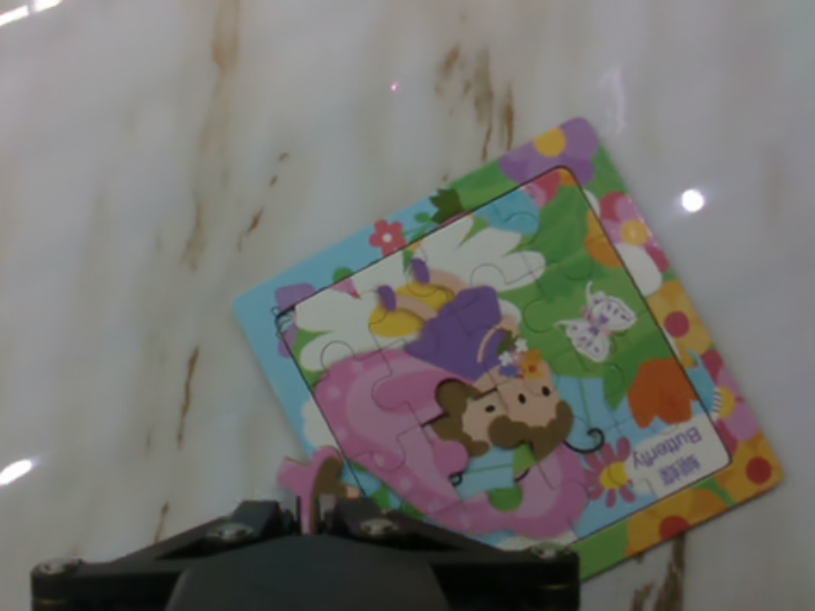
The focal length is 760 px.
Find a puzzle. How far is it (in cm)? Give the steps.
Pixel: (501, 379)
Endpoints: (303, 497), (684, 296)
Span in pixels = sqrt((684 - 303)**2 + (497 - 296)**2) = 431 px
Physical span ~ 15.6 cm
Distance from the camera = focal length * physical span / span in pixels = 760 * 15.6 / 431 = 27.5 cm
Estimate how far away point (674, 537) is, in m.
0.28
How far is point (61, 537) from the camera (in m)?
0.29
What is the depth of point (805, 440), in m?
0.28
